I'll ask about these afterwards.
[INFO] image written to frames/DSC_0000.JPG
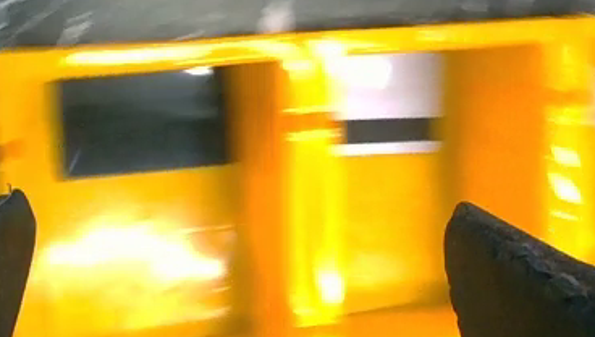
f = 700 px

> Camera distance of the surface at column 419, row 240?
15in
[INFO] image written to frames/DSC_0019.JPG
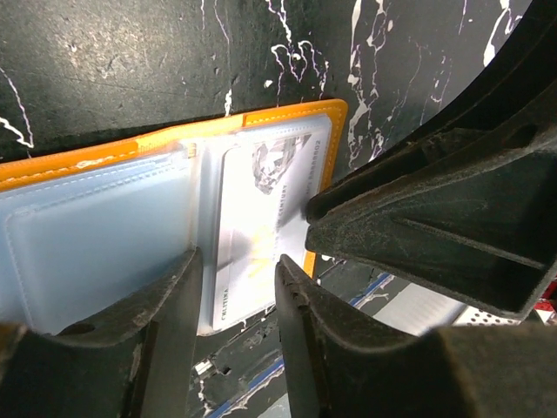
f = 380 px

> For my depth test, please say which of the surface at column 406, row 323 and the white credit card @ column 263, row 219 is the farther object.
the surface at column 406, row 323
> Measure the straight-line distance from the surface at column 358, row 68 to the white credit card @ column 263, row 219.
3in
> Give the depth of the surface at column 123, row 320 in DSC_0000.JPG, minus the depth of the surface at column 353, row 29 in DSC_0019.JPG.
7in
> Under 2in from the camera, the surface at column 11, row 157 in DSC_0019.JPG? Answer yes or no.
no
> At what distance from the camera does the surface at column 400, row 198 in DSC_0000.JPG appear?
15in
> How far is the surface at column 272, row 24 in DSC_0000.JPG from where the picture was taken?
14in
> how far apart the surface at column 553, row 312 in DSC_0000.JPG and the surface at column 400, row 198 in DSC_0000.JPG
11in
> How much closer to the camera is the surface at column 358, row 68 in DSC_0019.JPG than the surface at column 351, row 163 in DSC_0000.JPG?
8in
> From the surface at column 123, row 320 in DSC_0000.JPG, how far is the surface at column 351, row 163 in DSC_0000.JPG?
6in
